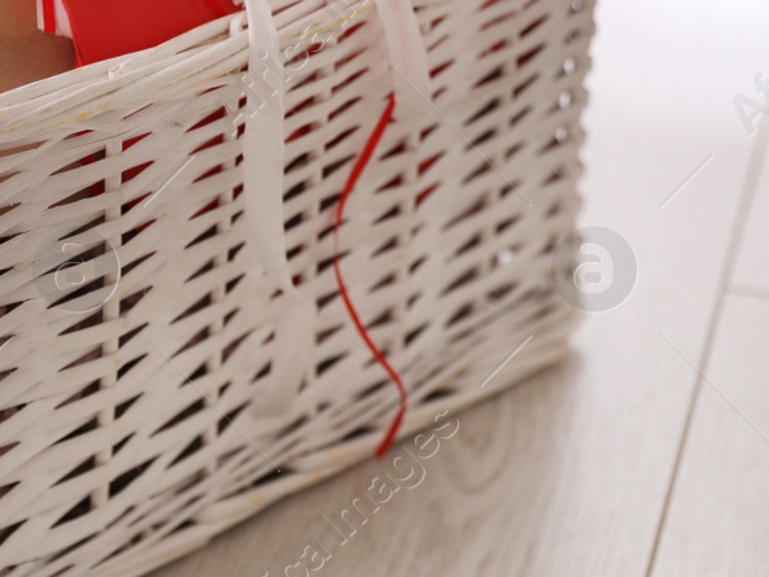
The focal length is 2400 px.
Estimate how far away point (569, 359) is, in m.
1.102
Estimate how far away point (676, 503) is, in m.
1.020
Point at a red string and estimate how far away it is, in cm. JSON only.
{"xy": [346, 288], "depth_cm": 99.4}
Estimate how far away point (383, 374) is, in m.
1.038
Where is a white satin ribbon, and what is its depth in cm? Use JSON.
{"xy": [266, 58], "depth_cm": 88.0}
